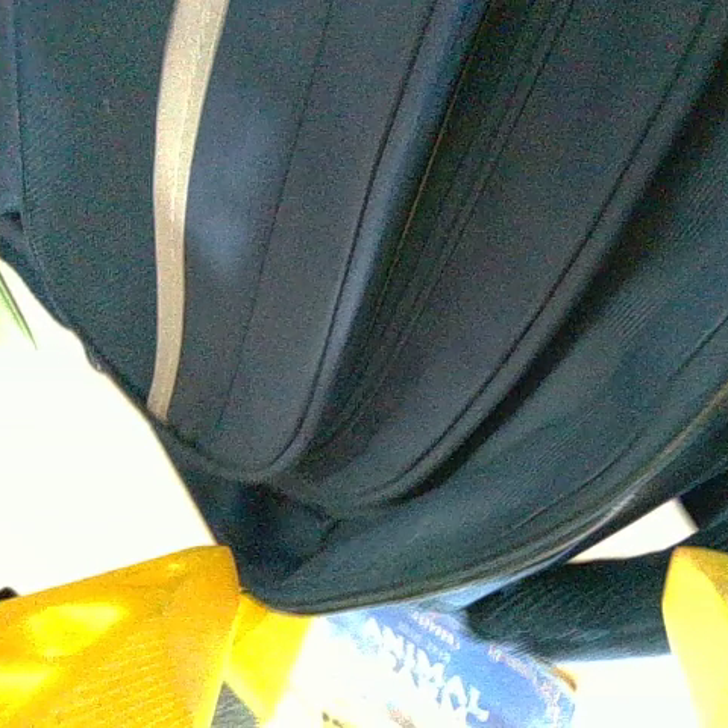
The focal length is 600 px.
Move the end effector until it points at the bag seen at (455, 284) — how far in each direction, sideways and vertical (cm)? 0.0cm to the right, 3.4cm up
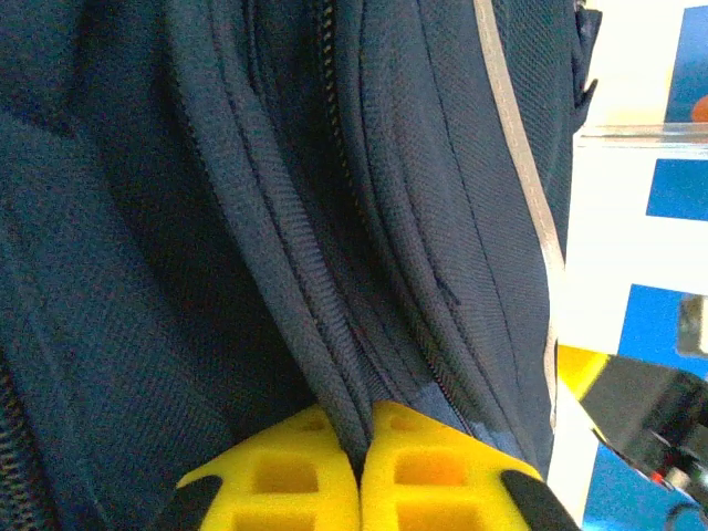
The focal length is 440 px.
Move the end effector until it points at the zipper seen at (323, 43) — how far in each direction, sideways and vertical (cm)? 0.7cm to the left, 7.4cm up
